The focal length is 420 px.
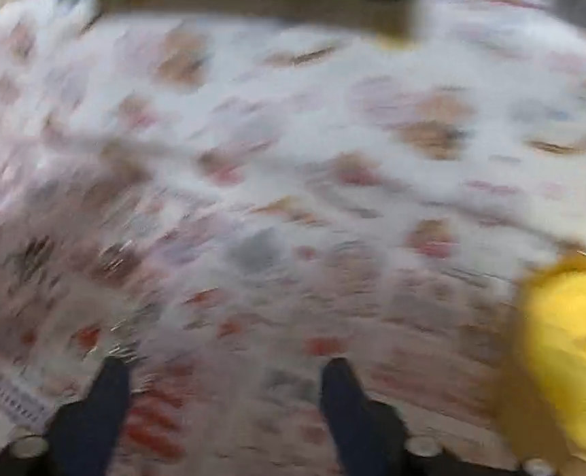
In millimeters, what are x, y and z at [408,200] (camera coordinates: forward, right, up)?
(213, 61, 20)

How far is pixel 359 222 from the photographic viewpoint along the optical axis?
0.237 m

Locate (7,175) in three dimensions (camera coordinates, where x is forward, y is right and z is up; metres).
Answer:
(0.287, -0.237, 0.057)

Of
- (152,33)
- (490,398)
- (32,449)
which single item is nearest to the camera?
(32,449)

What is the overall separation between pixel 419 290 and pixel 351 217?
57 millimetres

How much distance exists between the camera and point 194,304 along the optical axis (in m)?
0.201

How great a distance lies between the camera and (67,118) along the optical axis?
25.0 cm

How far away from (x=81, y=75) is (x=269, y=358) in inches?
7.94

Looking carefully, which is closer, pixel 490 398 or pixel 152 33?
pixel 490 398

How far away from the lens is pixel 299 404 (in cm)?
16.5

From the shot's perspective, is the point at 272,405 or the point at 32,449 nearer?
the point at 32,449

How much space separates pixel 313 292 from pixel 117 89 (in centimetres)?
16.3

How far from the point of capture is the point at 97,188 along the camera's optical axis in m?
0.269

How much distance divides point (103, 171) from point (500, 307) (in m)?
0.279

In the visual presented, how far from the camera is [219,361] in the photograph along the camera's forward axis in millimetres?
178

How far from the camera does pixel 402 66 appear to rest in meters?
0.168

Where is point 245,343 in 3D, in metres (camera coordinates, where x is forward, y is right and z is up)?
(0.187, -0.021, -0.048)

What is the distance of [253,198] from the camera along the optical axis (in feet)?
0.842

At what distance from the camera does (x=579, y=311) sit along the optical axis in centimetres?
18.0

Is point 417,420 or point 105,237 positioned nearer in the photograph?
point 417,420

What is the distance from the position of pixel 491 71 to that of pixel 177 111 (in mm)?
165

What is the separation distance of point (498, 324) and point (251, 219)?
6.05 inches

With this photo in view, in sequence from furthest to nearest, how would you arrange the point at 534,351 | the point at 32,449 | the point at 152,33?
the point at 152,33, the point at 534,351, the point at 32,449
